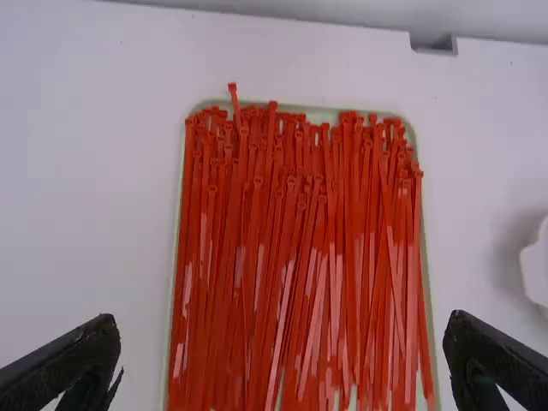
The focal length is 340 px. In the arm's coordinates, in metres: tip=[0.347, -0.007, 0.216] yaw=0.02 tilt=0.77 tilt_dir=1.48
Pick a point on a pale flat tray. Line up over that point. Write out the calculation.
Pale flat tray: at (419, 141)
Where the gripper would land: (256, 318)
Gap right in the image ≈ 0.191 m
Gap up in the image ≈ 0.202 m
Image right, in the arm's axes = (cos(yaw), sin(yaw)) = (cos(0.02), sin(0.02)) = (1.000, 0.020)
Image up, in the arm's axes = (-sin(yaw), cos(yaw)) = (-0.020, 1.000)
Move = gap right × image right + gap up × image up = 0.191 × (1.000, 0.020) + 0.202 × (-0.020, 1.000) = (0.187, 0.206) m
Goal = tip + move = (0.347, -0.007) + (0.187, 0.206) = (0.534, 0.199) m
Distance to move = √(0.187² + 0.206²) = 0.278 m
Lined up to begin with (within 0.02 m)? 0.278 ≥ 0.02, so no
